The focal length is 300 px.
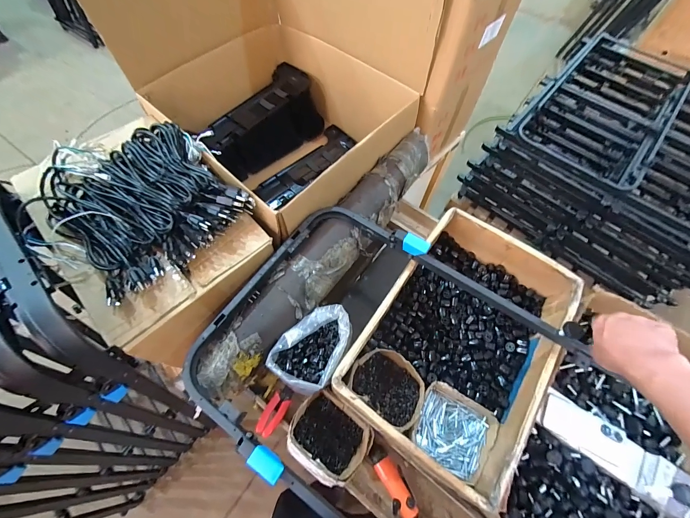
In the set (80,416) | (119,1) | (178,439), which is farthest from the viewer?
(178,439)

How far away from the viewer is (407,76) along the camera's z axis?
819mm

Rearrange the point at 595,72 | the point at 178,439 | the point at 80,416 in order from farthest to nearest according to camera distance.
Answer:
1. the point at 595,72
2. the point at 178,439
3. the point at 80,416

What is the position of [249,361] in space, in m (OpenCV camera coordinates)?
(-0.195, 0.207, 0.605)

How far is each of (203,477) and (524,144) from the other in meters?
1.96

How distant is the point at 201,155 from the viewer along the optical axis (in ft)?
2.25

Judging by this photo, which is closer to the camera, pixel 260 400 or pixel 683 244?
pixel 260 400

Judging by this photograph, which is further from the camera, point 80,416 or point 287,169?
point 287,169

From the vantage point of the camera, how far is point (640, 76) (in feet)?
5.63

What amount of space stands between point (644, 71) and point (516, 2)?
63.23 inches

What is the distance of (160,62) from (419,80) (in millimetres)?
692

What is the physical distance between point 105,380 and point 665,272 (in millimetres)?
2025

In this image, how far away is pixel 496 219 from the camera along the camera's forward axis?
165.3 cm

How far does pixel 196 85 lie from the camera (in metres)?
0.89

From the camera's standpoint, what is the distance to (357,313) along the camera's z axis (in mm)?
963

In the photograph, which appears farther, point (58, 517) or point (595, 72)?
point (595, 72)

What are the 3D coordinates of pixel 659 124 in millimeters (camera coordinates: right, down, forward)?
(1445, -615, 1373)

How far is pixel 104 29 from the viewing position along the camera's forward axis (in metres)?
0.66

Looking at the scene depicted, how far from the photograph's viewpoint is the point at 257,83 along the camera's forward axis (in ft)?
3.36

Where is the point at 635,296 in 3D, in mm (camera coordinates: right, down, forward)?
(1333, 172, 1370)

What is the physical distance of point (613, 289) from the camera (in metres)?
1.44

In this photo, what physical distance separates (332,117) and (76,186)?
0.79 meters

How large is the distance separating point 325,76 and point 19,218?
87.9cm
